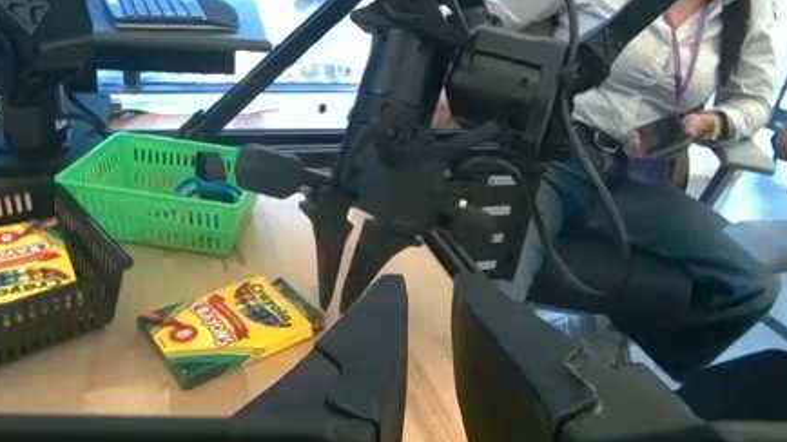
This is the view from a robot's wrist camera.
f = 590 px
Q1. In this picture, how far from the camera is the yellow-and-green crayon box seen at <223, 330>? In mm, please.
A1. 395mm

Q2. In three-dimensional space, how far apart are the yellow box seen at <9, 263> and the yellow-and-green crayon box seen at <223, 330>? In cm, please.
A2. 15.1cm

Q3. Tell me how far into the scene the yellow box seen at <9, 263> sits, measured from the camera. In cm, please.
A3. 39.2cm

